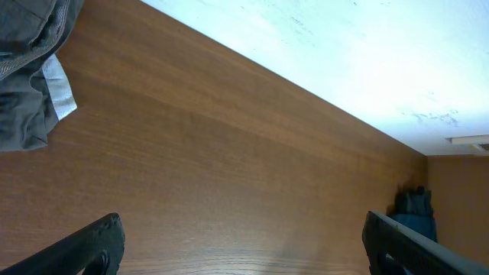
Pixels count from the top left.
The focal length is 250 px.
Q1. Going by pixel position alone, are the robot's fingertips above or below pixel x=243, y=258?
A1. above

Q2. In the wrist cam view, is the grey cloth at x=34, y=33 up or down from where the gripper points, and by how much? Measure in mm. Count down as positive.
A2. -57

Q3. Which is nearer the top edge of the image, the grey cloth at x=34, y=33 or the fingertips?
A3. the grey cloth at x=34, y=33

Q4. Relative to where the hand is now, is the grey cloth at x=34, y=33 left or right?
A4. left

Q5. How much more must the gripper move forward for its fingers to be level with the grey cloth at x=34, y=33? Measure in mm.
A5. 216

